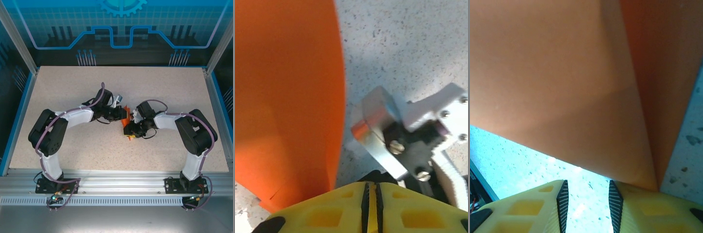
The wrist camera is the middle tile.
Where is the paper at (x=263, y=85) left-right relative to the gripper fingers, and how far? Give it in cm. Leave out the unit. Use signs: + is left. 6.0
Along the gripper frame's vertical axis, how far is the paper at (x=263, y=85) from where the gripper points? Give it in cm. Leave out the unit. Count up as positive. 2.7
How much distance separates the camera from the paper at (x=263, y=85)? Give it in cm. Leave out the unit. 12.5
